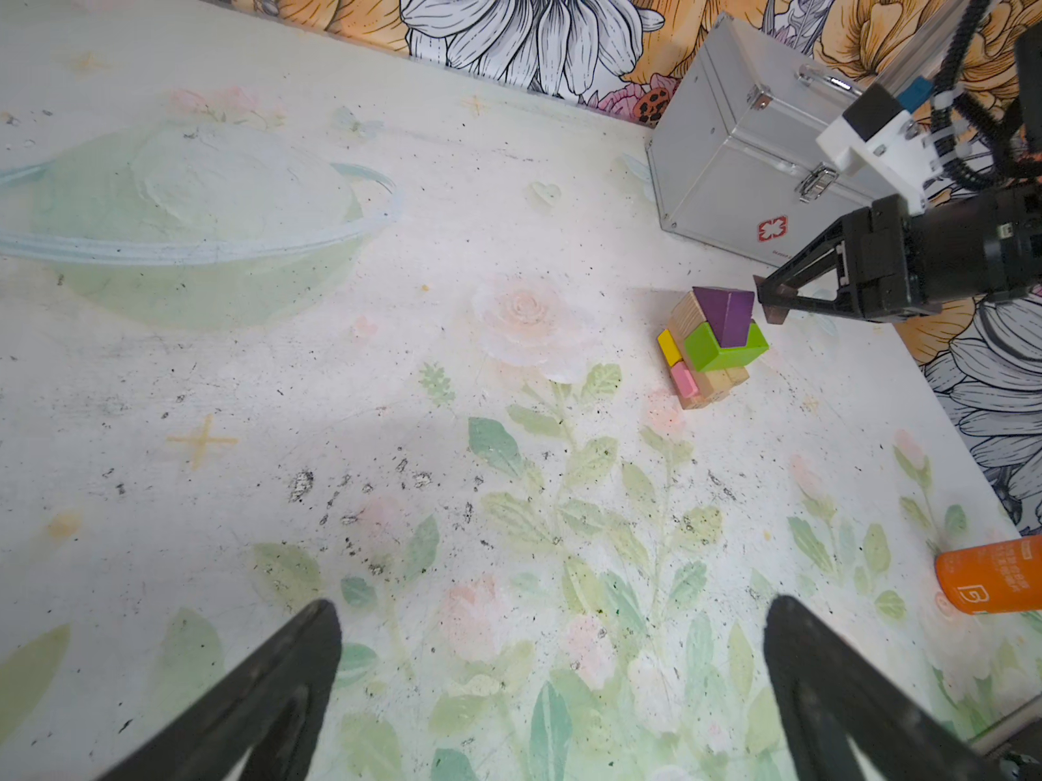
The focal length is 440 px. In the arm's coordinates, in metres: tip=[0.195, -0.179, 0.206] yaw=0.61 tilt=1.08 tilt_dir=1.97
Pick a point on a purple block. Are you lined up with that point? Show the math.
Purple block: pixel (728, 311)
Spot straight below the gripper: (423, 663)
Error right in the image ≈ 0.186 m
Error up in the image ≈ 0.218 m
Image right, in the arm's axes = (cos(yaw), sin(yaw)) = (cos(0.61), sin(0.61)) = (0.820, 0.573)
Image up, in the arm's axes = (-sin(yaw), cos(yaw)) = (-0.573, 0.820)
Move = error right * image right + error up * image up = 0.186 * (0.820, 0.573) + 0.218 * (-0.573, 0.820) = (0.028, 0.285) m
New position = tip + move = (0.195, -0.179) + (0.028, 0.285) = (0.223, 0.106) m
Length of the move = sqrt(0.028^2 + 0.285^2) = 0.286 m
Lined up (within 0.02 m)? 0.286 >= 0.02, so no
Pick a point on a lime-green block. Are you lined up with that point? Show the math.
Lime-green block: pixel (716, 349)
Spot straight below the gripper: (423, 663)
Error right in the image ≈ 0.187 m
Error up in the image ≈ 0.198 m
Image right, in the arm's axes = (cos(yaw), sin(yaw)) = (cos(0.61), sin(0.61)) = (0.820, 0.573)
Image up, in the arm's axes = (-sin(yaw), cos(yaw)) = (-0.573, 0.820)
Move = error right * image right + error up * image up = 0.187 * (0.820, 0.573) + 0.198 * (-0.573, 0.820) = (0.040, 0.270) m
New position = tip + move = (0.195, -0.179) + (0.040, 0.270) = (0.235, 0.091) m
Length of the move = sqrt(0.040^2 + 0.270^2) = 0.273 m
Lined up (within 0.02 m)? 0.273 >= 0.02, so no
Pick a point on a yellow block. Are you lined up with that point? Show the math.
Yellow block: pixel (669, 345)
Spot straight below the gripper: (423, 663)
Error right in the image ≈ 0.181 m
Error up in the image ≈ 0.233 m
Image right, in the arm's axes = (cos(yaw), sin(yaw)) = (cos(0.61), sin(0.61)) = (0.820, 0.573)
Image up, in the arm's axes = (-sin(yaw), cos(yaw)) = (-0.573, 0.820)
Move = error right * image right + error up * image up = 0.181 * (0.820, 0.573) + 0.233 * (-0.573, 0.820) = (0.015, 0.295) m
New position = tip + move = (0.195, -0.179) + (0.015, 0.295) = (0.210, 0.116) m
Length of the move = sqrt(0.015^2 + 0.295^2) = 0.295 m
Lined up (within 0.02 m)? 0.295 >= 0.02, so no
